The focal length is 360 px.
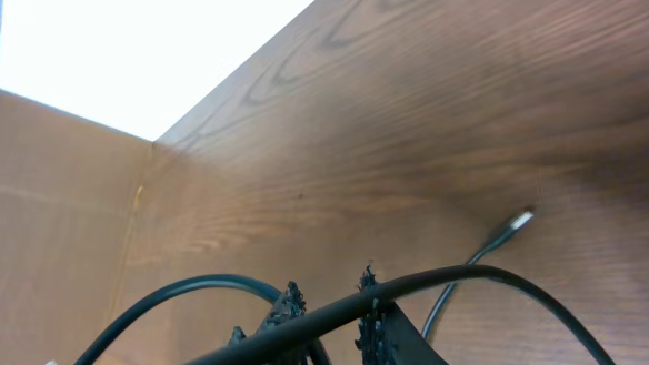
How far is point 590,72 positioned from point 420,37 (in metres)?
0.156

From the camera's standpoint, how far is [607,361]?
0.580 ft

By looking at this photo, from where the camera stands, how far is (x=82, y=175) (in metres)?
0.850

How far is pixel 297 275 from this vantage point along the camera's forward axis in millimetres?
379

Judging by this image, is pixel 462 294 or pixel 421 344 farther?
pixel 462 294

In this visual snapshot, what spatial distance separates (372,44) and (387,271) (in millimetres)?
245

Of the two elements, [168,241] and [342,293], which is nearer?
[342,293]

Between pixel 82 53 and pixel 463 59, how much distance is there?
71.1 cm

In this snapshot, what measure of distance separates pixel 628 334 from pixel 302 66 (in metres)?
0.434

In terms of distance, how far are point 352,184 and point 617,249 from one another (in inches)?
8.29

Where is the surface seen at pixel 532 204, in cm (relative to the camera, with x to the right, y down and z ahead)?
(13.3, 1.4, 23.0)

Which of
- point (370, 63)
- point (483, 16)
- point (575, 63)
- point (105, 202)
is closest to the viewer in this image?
point (575, 63)

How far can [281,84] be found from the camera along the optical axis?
0.525 metres

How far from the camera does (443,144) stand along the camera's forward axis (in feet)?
0.955

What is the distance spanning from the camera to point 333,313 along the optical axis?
0.076 metres

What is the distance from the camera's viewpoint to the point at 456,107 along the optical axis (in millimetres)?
293

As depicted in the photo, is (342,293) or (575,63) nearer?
(575,63)

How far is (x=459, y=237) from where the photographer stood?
25.9 cm

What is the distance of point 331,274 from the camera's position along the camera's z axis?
0.343 metres

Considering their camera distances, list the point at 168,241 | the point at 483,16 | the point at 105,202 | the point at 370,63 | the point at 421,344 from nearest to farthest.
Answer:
1. the point at 421,344
2. the point at 483,16
3. the point at 370,63
4. the point at 168,241
5. the point at 105,202

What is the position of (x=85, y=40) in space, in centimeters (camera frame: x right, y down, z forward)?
(-43.9, -26.1, 65.2)

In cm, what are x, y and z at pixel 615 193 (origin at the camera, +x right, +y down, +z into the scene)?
(16.1, 0.6, 20.0)

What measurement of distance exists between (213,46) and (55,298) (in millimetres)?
646
